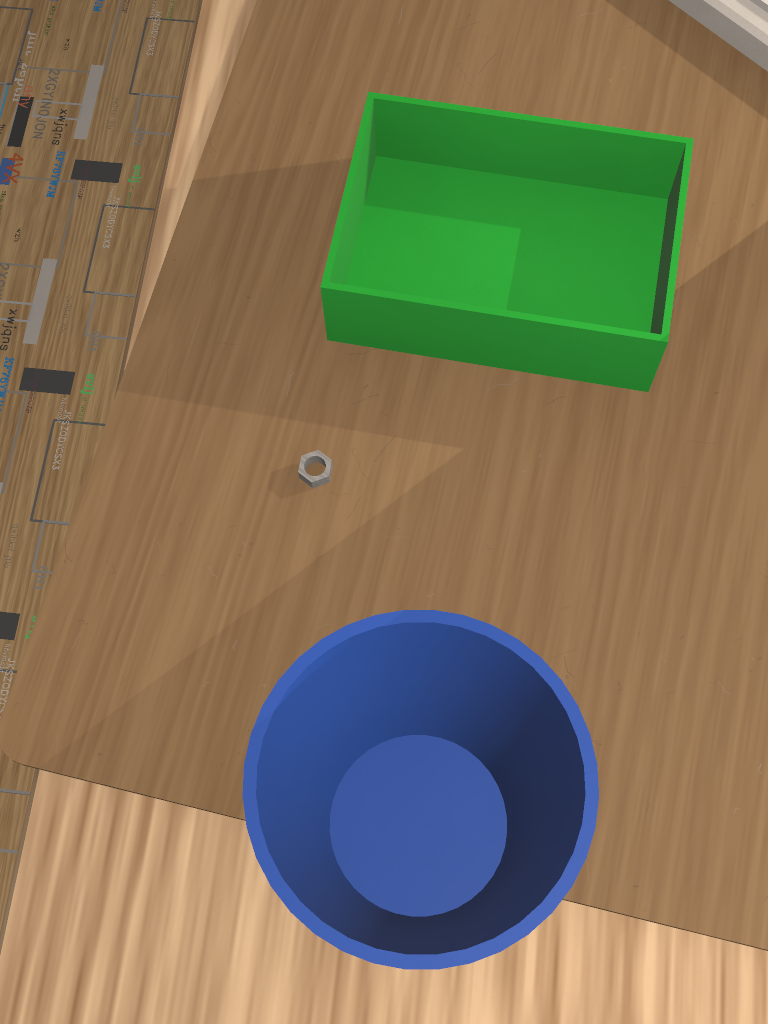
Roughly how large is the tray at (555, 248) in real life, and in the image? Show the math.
True size ≈ 10.4 cm
Edge pixels: (338, 216), (677, 266)
Apparent size = √((677 − 338)² + (266 − 216)²) = 343 px
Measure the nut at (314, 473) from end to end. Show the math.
True size ≈ 1.2 cm
Edge pixels: (312, 486), (319, 451)
Apparent size = √((319 − 312)² + (486 − 451)²) = 36 px
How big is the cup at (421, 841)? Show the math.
True size ≈ 7.8 cm
Edge pixels: (421, 610), (421, 969)
Apparent size = 969 − 610 = 359 px
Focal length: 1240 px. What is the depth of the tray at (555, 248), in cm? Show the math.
Depth = focal length × true size / apparent size = 1240 × 10.4 / 343 = 37.6 cm
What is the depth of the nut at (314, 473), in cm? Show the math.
Depth = focal length × true size / apparent size = 1240 × 1.2 / 36 = 41.3 cm
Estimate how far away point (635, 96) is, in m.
0.44
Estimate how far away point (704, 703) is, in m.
0.36
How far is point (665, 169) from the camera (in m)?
0.40
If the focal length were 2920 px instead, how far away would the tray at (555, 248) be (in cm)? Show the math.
Depth = focal length × true size / apparent size = 2920 × 10.4 / 343 = 88.5 cm
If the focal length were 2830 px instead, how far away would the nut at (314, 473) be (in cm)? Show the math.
Depth = focal length × true size / apparent size = 2830 × 1.2 / 36 = 94.3 cm
